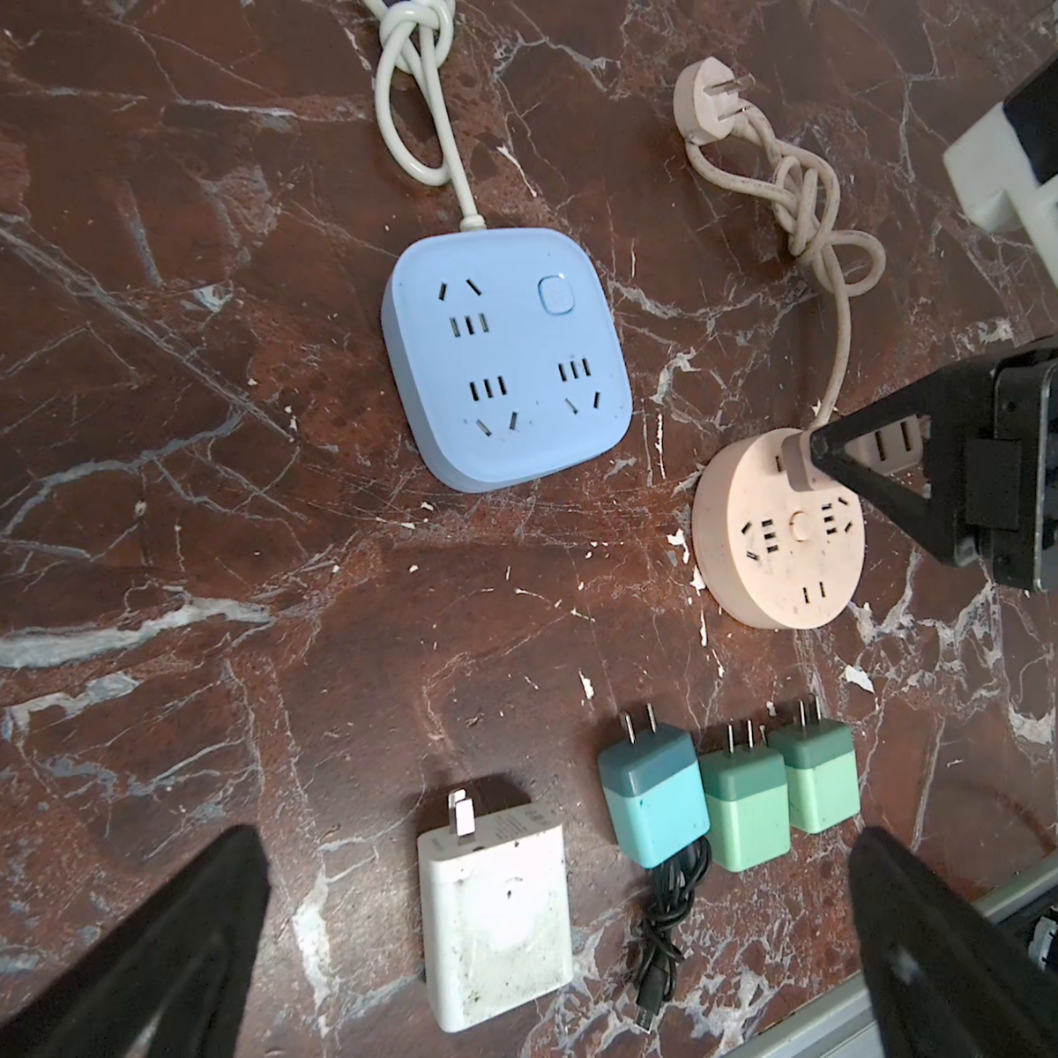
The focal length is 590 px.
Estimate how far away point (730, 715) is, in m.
0.321
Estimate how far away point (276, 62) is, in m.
0.248
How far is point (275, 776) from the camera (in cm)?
22.2
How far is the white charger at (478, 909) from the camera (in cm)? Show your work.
Real size ≈ 5.6 cm
Edge pixels: (422, 913), (567, 903)
Size in pixels = √((567 - 422)² + (913 - 903)²) = 145 px
Distance = focal length × real size / size in pixels = 590 × 5.6 / 145 = 22.8 cm
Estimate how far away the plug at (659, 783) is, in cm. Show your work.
Real size ≈ 4.5 cm
Edge pixels: (606, 799), (699, 772)
Size in pixels = √((699 - 606)² + (799 - 772)²) = 97 px
Distance = focal length × real size / size in pixels = 590 × 4.5 / 97 = 27.4 cm
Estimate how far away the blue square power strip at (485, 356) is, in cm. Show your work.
Real size ≈ 10.1 cm
Edge pixels: (397, 382), (612, 320)
Size in pixels = √((612 - 397)² + (382 - 320)²) = 224 px
Distance = focal length × real size / size in pixels = 590 × 10.1 / 224 = 26.6 cm
